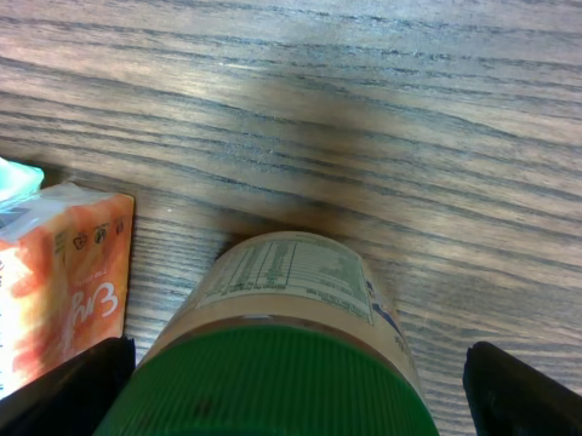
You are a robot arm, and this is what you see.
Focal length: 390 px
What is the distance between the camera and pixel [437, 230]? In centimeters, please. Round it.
12 centimeters
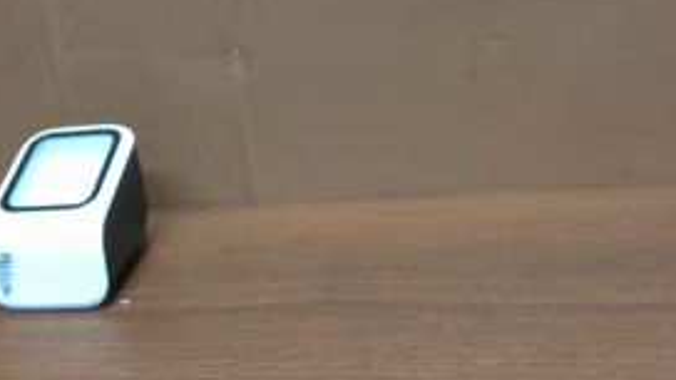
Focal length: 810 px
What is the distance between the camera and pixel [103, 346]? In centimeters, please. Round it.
48 centimeters
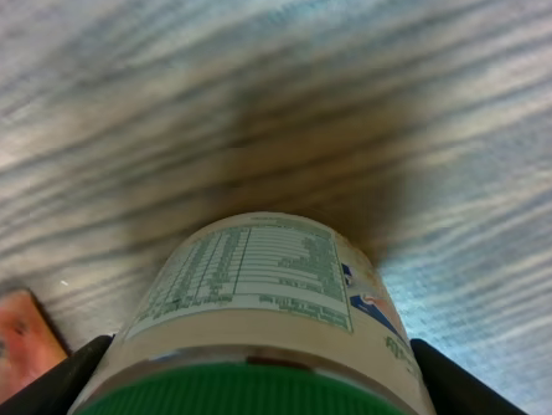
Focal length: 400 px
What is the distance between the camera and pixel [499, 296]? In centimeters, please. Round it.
12 centimeters
